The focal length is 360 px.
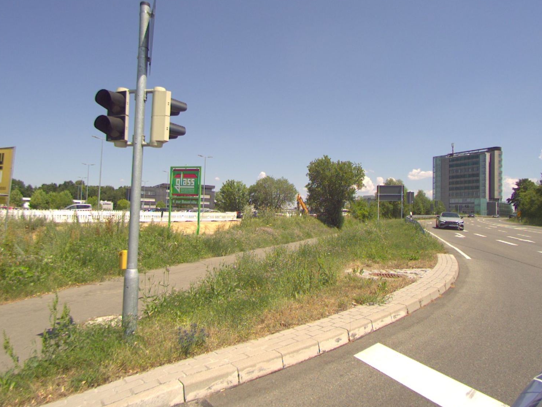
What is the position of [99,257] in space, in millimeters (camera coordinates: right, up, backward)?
(-4423, -1342, -9148)

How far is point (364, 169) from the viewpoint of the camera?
42852 millimetres

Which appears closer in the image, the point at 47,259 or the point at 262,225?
the point at 47,259

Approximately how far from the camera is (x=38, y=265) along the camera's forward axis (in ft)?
24.0

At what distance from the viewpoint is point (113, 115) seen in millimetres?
3816

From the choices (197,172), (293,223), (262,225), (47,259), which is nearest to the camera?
(47,259)

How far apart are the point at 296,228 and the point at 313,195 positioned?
43.8 ft

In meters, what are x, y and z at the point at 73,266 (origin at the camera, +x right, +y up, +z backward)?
(-4.82, -1.48, -8.64)

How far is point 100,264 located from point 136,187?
5.84 m

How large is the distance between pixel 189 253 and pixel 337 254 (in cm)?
570

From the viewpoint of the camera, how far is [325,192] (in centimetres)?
4068

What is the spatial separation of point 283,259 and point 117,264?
4.35 meters

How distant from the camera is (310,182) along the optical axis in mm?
43954

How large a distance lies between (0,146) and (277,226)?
1836cm

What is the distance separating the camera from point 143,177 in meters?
3.94

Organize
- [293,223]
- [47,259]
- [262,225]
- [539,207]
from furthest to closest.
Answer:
[539,207]
[293,223]
[262,225]
[47,259]

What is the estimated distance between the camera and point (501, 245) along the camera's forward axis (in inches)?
642

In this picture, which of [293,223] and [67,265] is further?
[293,223]

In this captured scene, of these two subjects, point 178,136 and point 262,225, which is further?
point 262,225

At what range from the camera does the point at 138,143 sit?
393cm

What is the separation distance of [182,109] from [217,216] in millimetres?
41191

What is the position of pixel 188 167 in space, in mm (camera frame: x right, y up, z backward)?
(-3981, 1653, -17257)

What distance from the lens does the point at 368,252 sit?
10.2 meters
